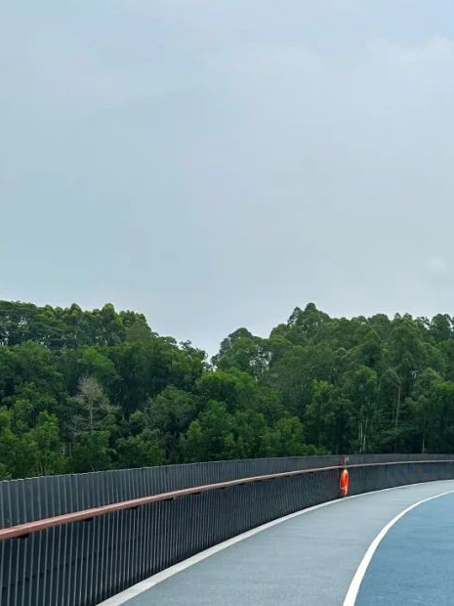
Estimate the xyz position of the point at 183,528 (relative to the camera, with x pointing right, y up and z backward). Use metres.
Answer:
(-0.68, -3.45, -17.64)

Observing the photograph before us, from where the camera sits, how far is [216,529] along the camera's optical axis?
67.0 feet

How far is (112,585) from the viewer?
13.3 m

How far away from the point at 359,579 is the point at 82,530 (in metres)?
4.83

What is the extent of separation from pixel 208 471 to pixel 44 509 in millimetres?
9838

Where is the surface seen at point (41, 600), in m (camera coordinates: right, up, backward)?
(-1.68, -2.69, -10.41)

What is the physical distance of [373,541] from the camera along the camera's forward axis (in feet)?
69.7

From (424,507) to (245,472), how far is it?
10026mm

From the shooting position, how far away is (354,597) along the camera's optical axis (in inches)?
527

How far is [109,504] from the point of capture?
13.5 meters

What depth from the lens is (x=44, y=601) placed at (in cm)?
1050

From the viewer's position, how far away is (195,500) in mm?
18830

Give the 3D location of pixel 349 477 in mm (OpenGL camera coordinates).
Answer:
(4254, -6099, -40157)

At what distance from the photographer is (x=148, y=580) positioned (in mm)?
14693

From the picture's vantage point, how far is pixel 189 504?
18.3 m

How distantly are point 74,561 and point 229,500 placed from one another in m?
10.5
